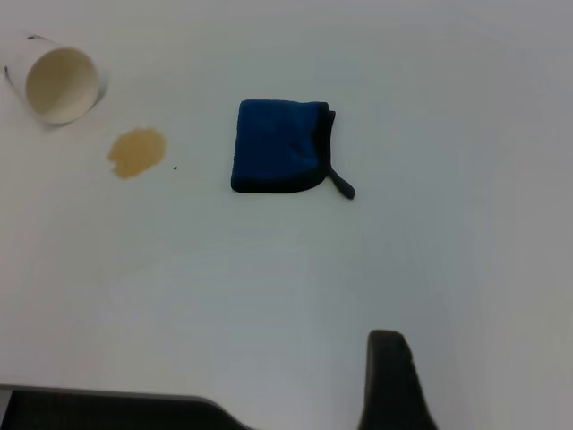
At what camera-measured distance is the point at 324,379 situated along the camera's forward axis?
0.469 m

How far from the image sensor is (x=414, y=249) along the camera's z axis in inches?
20.90

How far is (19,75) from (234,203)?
25.0 centimetres

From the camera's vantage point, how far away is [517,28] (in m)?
0.687

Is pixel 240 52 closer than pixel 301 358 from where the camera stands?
No

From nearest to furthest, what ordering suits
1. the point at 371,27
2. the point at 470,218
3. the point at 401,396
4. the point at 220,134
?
1. the point at 401,396
2. the point at 470,218
3. the point at 220,134
4. the point at 371,27

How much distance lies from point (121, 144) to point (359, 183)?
26.9cm

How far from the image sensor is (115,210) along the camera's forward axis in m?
0.569

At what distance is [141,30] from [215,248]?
0.347 m

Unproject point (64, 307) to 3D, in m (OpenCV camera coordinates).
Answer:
(-0.203, 0.083, 0.514)

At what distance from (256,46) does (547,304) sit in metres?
0.446

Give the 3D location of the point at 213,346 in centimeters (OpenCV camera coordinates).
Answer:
(-6.1, 11.4, 48.9)

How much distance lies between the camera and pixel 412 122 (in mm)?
615

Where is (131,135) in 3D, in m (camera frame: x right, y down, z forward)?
(-0.171, -0.096, 0.622)

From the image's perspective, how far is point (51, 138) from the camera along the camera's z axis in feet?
2.048

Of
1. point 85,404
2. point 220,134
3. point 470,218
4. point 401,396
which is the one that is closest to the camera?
point 401,396

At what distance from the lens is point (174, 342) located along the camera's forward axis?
0.492 m

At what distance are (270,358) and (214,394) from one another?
0.185ft

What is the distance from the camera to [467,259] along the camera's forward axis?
523 millimetres

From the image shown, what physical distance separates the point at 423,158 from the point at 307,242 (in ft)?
0.533

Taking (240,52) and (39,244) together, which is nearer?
(39,244)

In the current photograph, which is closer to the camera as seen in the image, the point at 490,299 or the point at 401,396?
the point at 401,396

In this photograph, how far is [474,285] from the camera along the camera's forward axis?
0.508 metres
